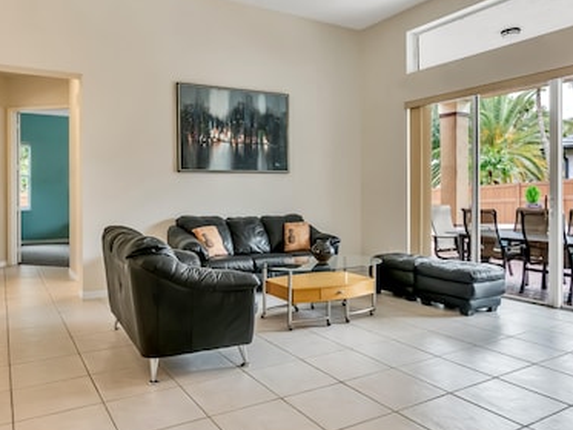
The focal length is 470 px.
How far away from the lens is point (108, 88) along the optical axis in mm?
5185

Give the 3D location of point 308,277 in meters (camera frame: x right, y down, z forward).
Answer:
(0.21, 0.61, 4.66)

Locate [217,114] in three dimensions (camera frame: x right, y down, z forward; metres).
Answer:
(-0.89, -1.30, 5.90)

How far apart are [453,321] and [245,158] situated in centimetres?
321

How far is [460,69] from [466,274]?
2626mm

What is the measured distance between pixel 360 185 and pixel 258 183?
178cm

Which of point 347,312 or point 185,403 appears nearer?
point 185,403

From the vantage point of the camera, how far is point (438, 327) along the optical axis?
4235mm

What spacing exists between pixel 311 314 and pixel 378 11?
14.1 ft

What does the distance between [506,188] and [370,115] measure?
6.98 ft

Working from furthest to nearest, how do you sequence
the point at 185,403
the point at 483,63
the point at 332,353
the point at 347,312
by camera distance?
1. the point at 483,63
2. the point at 347,312
3. the point at 332,353
4. the point at 185,403

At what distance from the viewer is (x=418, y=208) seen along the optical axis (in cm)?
638

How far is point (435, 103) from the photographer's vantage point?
242 inches

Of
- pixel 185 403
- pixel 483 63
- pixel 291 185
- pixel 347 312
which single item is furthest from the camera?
pixel 291 185

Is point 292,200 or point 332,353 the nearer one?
point 332,353

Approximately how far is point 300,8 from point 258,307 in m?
4.04

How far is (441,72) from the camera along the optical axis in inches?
234

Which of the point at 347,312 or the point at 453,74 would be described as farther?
the point at 453,74

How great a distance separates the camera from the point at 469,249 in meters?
6.08

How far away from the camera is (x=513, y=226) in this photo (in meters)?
6.10

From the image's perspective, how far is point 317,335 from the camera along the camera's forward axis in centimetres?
401

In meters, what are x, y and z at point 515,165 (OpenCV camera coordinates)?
(3.25, -0.72, 6.74)

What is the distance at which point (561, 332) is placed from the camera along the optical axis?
4.13 meters
